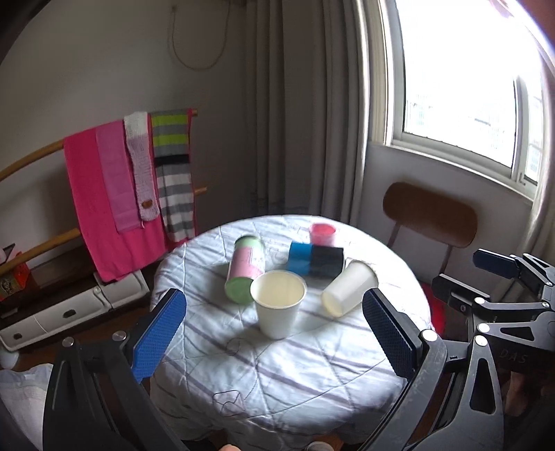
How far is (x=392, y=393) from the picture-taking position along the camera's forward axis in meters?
0.195

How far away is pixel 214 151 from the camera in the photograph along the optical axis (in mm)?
1382

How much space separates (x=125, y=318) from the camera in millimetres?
1005

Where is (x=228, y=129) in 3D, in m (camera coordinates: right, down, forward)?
(-0.317, -0.712, 1.389)

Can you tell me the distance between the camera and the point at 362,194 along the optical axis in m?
0.982

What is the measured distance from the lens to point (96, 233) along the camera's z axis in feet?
2.594

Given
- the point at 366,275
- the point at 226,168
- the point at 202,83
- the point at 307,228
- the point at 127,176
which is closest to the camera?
the point at 366,275

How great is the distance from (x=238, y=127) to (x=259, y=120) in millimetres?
283

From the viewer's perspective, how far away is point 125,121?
748 millimetres

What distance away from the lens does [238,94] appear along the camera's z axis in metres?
1.334

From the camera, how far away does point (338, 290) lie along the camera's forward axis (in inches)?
11.96

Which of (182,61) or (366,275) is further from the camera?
(182,61)

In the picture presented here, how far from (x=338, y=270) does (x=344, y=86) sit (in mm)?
822

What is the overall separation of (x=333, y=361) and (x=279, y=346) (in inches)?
3.19

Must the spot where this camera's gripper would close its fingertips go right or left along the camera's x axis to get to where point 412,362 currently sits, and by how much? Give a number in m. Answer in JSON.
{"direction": "right", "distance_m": 0.053}

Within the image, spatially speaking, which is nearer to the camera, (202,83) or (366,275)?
(366,275)

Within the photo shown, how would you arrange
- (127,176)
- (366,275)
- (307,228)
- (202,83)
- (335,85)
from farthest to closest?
(202,83)
(127,176)
(335,85)
(307,228)
(366,275)

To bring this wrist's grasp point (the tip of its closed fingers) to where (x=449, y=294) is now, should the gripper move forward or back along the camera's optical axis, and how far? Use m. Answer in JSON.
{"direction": "back", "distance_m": 0.027}

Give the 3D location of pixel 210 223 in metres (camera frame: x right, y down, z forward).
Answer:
(-0.454, -0.041, 1.524)

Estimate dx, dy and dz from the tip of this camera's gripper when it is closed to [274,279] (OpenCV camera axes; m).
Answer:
(0.003, 0.038, 0.171)

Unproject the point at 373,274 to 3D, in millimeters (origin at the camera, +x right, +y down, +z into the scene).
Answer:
(166, 75, 317)

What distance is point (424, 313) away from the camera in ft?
0.988

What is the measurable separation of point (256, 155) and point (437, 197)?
1105mm

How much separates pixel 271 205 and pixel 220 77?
100.3 cm

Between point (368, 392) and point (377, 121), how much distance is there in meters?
1.004

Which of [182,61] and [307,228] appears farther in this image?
[182,61]

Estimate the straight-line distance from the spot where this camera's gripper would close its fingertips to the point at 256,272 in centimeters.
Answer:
21.7
